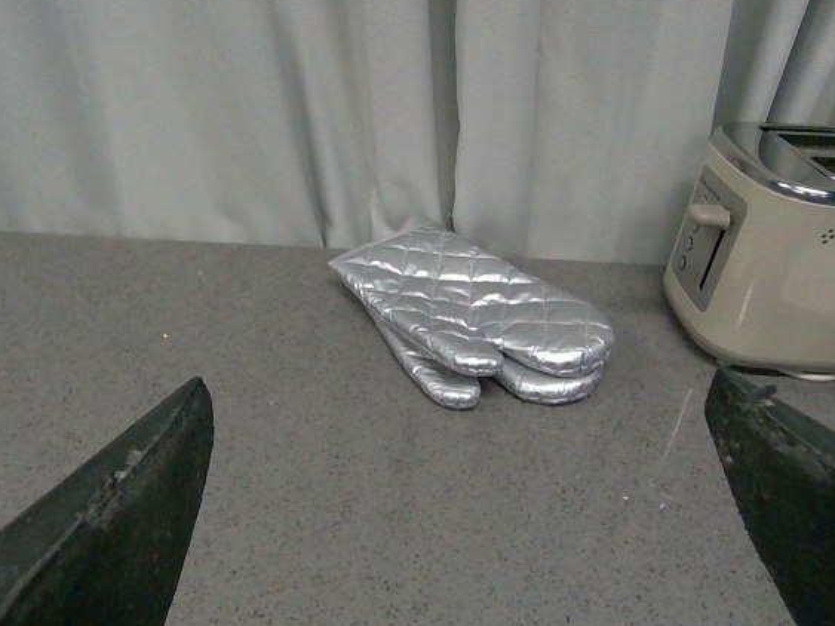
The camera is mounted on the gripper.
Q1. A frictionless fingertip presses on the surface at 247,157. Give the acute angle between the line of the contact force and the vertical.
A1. 87 deg

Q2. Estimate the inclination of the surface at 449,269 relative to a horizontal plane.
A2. 13 deg

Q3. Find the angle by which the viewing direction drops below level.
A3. 35 deg

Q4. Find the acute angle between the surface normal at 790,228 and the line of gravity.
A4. 88 deg

